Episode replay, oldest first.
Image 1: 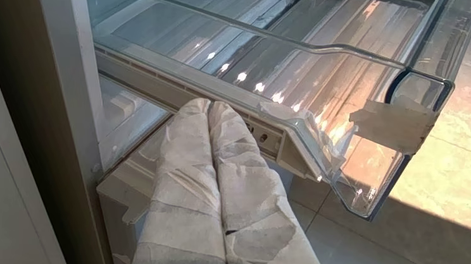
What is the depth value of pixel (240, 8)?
59.3 cm

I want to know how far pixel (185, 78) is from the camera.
36.0 cm

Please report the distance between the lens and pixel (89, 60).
33.3 cm

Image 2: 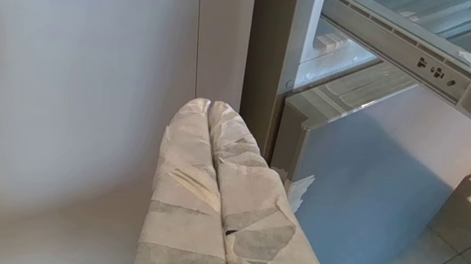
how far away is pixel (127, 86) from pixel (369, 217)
63.0 cm

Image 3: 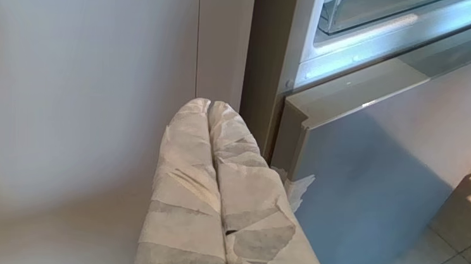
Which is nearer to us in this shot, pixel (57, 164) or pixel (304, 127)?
pixel (57, 164)

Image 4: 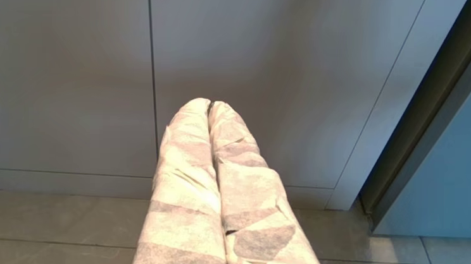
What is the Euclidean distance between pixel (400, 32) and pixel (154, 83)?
46.8 cm

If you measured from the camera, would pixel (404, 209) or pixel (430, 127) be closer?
pixel (430, 127)

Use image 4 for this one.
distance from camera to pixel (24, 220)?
105.9 cm

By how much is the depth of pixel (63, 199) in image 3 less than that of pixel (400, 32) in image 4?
33.5 cm

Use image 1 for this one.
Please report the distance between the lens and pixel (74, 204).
42.9 cm

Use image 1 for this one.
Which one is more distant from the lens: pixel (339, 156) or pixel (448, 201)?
pixel (448, 201)

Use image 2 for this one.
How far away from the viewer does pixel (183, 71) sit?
45.1 cm

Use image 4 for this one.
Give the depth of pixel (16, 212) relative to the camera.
107.2 cm

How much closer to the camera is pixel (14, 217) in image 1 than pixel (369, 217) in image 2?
51.9 cm

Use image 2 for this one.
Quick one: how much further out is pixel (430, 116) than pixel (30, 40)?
36.5 cm

